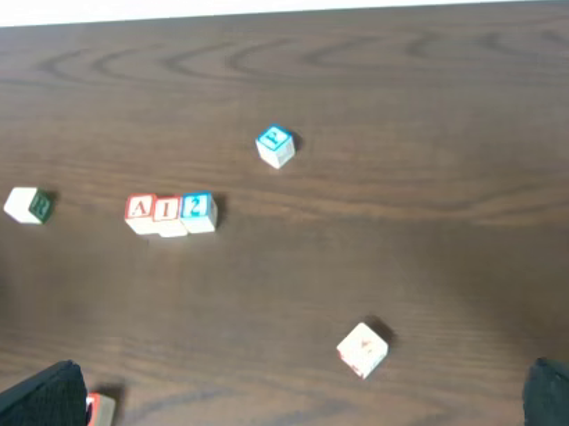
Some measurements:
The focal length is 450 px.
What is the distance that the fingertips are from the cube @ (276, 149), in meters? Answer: 0.410
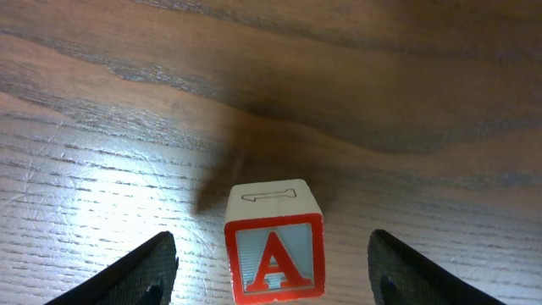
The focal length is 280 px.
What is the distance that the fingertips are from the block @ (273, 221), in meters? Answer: 0.022
